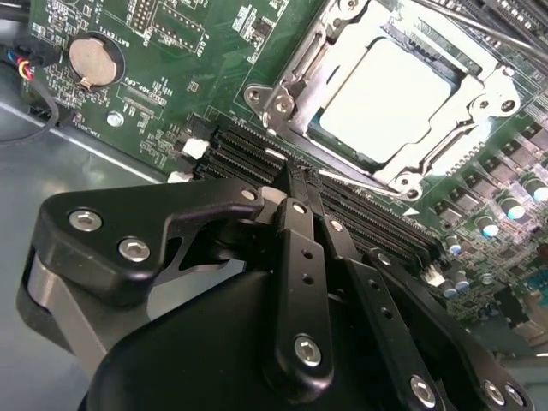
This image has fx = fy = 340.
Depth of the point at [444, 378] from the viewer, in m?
0.086 meters
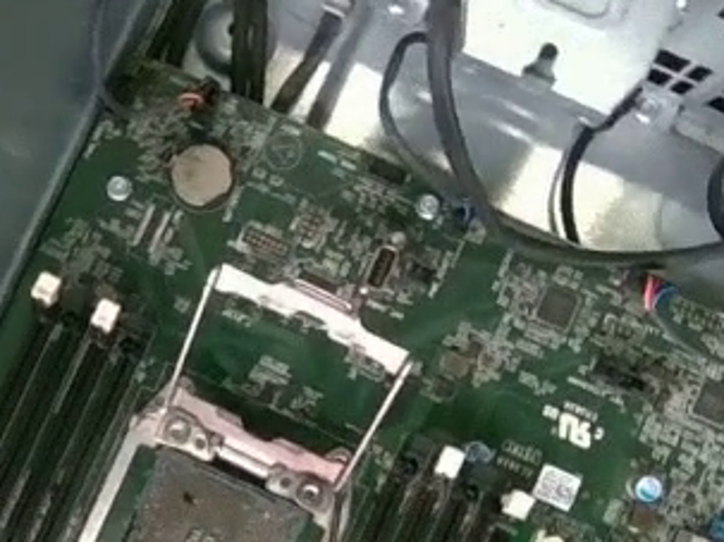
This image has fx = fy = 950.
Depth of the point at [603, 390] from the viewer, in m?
0.312 meters
